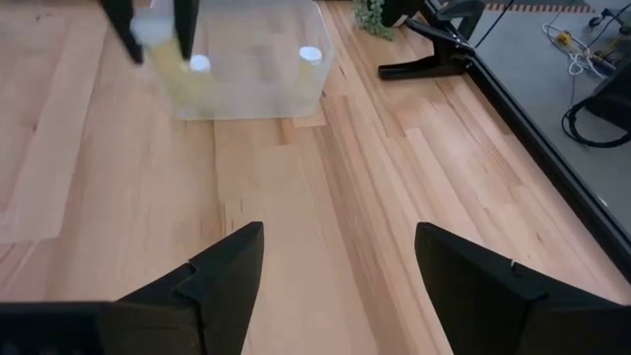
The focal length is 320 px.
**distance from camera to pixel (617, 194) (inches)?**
60.9

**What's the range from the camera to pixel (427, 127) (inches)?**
16.4

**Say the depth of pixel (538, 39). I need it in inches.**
94.7

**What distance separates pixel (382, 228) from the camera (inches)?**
12.7

